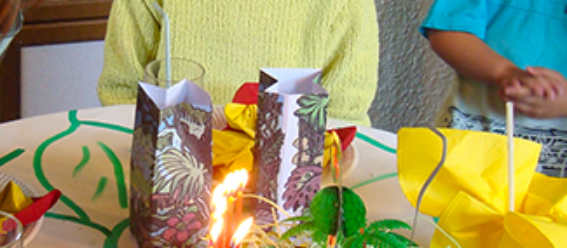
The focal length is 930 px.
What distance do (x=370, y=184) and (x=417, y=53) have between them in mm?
1108

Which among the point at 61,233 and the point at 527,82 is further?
the point at 527,82

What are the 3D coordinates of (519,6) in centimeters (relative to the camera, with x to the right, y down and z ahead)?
(42, -22, 176)

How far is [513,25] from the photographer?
69.2 inches

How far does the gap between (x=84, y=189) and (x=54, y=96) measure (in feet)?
4.46

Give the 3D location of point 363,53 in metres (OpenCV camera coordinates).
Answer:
(0.13, -0.12, 1.59)

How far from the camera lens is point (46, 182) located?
1.07m

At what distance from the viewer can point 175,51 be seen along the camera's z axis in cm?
159

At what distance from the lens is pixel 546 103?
1.68 meters

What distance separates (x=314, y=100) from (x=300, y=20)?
683mm

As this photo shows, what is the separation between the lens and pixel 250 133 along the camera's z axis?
1.08 metres

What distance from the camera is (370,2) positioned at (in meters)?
1.62

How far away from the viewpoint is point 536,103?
66.0 inches

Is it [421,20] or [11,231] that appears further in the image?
[421,20]

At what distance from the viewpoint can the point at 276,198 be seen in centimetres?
97

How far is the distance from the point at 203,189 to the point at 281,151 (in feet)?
0.29

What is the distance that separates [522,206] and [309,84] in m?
0.23

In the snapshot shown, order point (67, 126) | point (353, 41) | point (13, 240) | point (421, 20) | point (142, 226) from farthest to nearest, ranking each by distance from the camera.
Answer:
point (421, 20) > point (353, 41) > point (67, 126) > point (142, 226) > point (13, 240)

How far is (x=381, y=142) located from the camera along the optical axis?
1.24 metres

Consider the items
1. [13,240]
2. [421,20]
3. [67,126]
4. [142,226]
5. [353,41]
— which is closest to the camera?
[13,240]

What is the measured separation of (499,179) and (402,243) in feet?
0.79

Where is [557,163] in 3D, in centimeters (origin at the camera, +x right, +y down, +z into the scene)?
(49, 7, 176)

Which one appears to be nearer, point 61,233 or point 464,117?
point 61,233
